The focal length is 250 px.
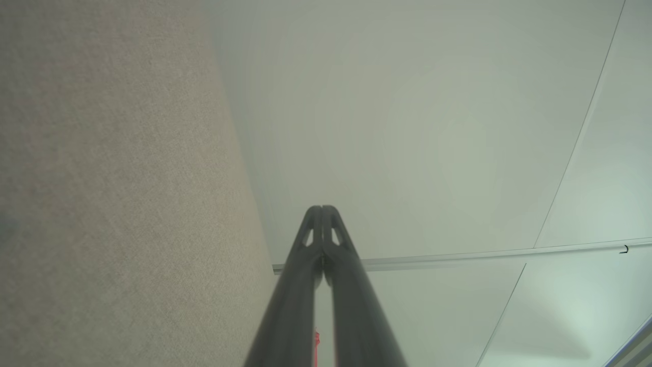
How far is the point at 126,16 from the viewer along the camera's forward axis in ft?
0.56

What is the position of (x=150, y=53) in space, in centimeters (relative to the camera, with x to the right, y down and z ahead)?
(-14.3, -11.6, 19.6)

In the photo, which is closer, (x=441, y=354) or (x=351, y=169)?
(x=351, y=169)

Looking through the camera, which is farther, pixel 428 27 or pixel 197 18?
pixel 428 27

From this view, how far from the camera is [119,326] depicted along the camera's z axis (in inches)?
5.83

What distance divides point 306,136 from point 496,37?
49.8cm

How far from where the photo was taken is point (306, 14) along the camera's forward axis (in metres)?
0.54

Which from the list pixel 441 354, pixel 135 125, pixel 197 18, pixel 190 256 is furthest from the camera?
pixel 441 354

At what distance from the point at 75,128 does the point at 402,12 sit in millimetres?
618

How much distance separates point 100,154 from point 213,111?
0.617ft

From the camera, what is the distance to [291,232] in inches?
33.92

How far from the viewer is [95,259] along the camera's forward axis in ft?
0.45

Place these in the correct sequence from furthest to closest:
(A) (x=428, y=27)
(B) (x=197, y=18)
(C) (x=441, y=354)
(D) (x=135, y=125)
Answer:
(C) (x=441, y=354), (A) (x=428, y=27), (B) (x=197, y=18), (D) (x=135, y=125)

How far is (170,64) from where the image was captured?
0.23 m

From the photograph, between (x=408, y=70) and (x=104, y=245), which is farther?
(x=408, y=70)

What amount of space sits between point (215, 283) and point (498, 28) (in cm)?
73.8

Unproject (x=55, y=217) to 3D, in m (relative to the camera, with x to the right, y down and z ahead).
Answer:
(-0.134, 0.011, 0.117)

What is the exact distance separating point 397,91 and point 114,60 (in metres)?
0.58

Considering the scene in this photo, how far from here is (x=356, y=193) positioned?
753 mm

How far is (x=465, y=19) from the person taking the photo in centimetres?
53.1

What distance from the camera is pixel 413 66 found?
1.911ft

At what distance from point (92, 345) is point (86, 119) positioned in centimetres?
12.7

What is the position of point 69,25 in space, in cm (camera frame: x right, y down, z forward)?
(-14.4, -9.6, 12.9)
